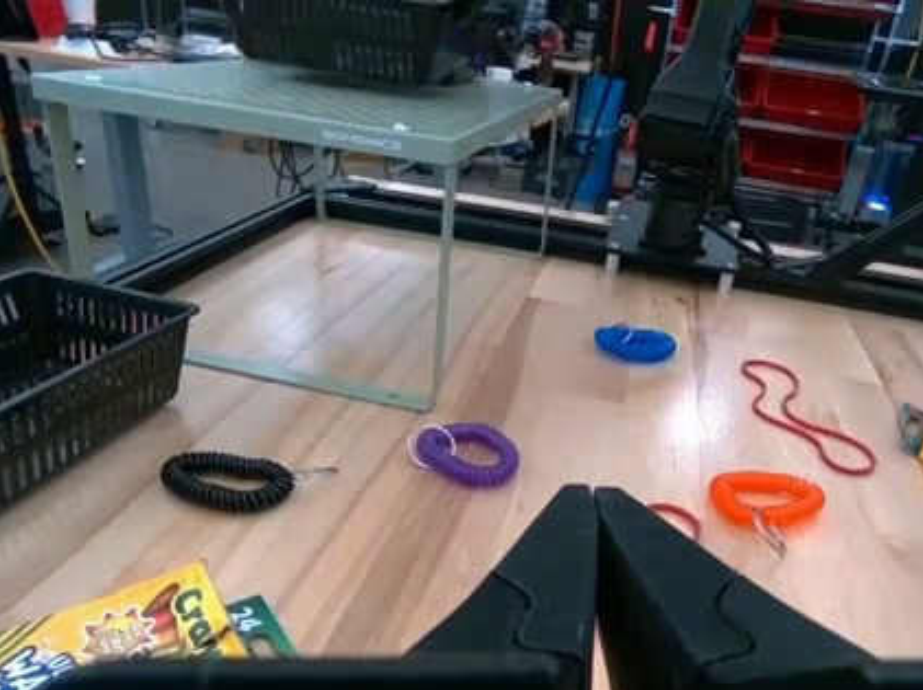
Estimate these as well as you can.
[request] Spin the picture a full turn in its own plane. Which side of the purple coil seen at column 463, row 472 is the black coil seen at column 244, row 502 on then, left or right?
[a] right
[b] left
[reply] [b] left
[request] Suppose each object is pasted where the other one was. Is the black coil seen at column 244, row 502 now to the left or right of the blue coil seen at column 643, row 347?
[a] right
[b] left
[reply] [a] right
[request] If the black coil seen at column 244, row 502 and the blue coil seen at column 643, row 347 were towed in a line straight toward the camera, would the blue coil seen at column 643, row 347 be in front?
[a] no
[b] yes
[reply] [a] no
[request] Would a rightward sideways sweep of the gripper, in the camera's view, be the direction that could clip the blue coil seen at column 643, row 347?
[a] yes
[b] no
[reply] [a] yes
